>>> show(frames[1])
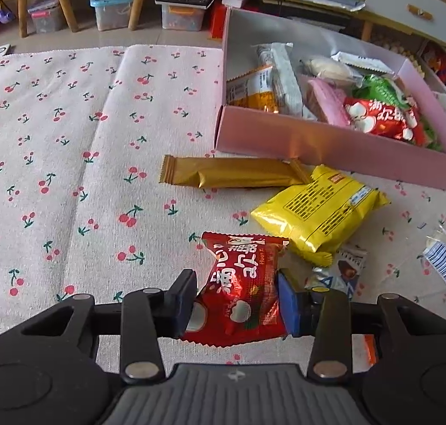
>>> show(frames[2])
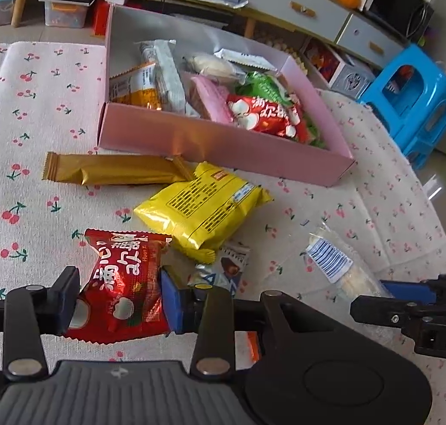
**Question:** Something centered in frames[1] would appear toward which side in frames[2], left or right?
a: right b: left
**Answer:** b: left

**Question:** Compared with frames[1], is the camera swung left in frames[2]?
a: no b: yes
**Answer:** a: no

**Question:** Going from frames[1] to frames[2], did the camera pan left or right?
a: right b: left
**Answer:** a: right

